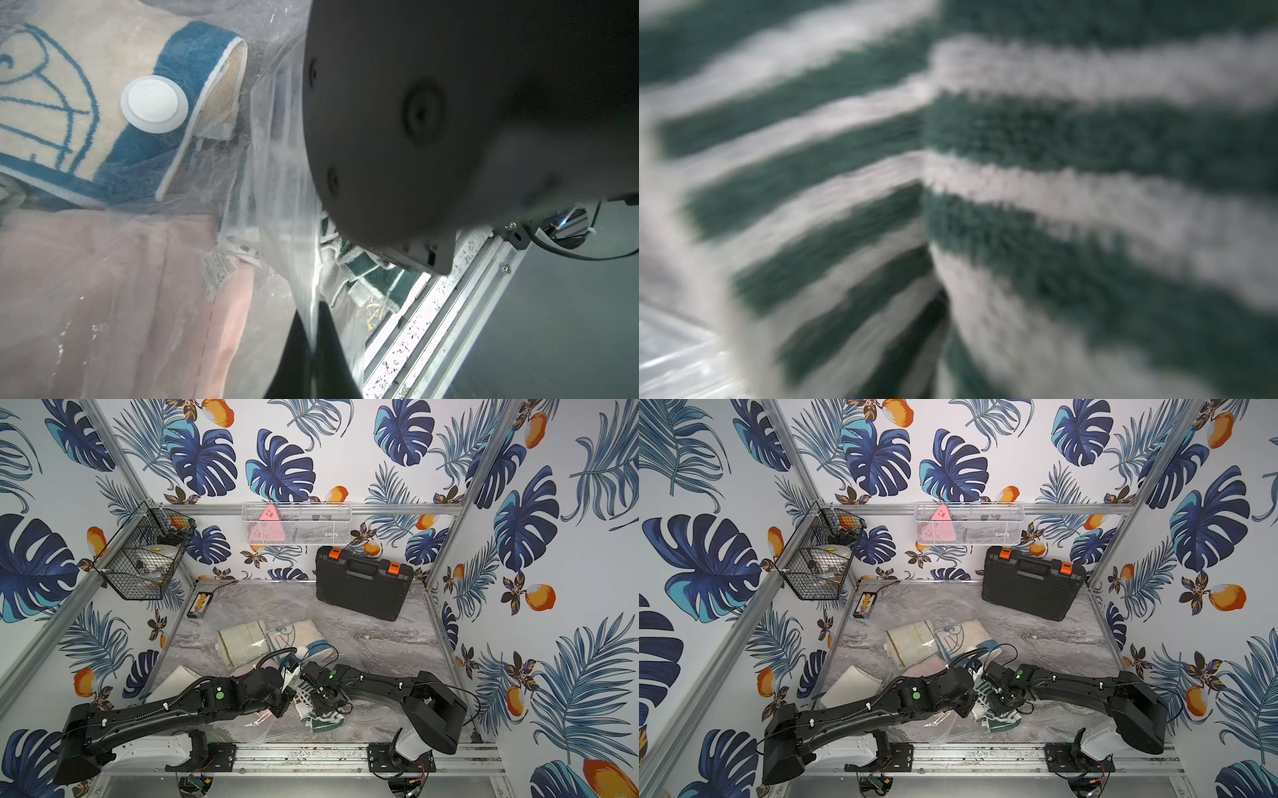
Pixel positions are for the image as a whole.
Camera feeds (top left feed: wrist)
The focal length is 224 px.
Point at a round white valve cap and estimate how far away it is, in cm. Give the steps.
Pixel: (153, 104)
Opposite edges: (122, 91), (186, 117)
Size in the image = sqrt((186 - 122)^2 + (117 - 91)^2) = 69 px
Actual size ≈ 6.9 cm
Depth = focal length * actual size / size in the image = 224 * 6.9 / 69 = 22.4 cm
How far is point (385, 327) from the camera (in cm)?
23.9
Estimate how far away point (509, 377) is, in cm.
24.8
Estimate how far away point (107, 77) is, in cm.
22.7
